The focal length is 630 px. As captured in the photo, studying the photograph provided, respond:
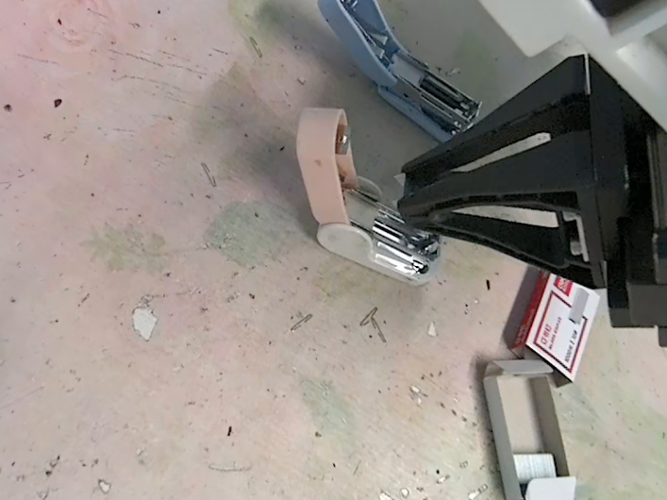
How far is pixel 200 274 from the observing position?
274mm

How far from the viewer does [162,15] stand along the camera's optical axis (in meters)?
0.31

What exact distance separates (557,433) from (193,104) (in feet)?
0.74

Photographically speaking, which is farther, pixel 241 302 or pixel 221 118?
pixel 221 118

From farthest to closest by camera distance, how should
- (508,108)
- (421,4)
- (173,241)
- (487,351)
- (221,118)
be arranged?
(421,4), (487,351), (221,118), (173,241), (508,108)

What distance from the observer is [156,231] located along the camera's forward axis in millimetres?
271

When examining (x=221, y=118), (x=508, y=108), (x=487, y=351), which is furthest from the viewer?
(x=487, y=351)

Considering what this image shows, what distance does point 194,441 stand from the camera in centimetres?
25.2

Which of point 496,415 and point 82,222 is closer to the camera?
point 82,222

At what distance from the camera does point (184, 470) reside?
9.71 inches

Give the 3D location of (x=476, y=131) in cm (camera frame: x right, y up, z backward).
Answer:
(5.4, 4.3, -24.9)

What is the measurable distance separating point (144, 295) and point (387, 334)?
0.371 ft

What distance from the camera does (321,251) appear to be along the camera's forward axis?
0.30 meters

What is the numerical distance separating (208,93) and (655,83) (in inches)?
7.79

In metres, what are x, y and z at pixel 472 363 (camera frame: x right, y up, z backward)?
(0.065, -0.051, -0.316)

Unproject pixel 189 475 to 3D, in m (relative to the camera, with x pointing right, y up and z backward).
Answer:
(-0.057, -0.081, -0.247)

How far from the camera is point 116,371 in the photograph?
0.811 ft

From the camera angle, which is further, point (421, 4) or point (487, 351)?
point (421, 4)

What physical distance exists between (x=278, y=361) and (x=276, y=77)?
136mm

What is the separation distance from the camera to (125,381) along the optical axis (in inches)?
9.76

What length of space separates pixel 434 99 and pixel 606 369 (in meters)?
0.16

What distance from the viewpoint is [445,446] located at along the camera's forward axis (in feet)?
0.97

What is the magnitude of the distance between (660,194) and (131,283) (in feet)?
0.64
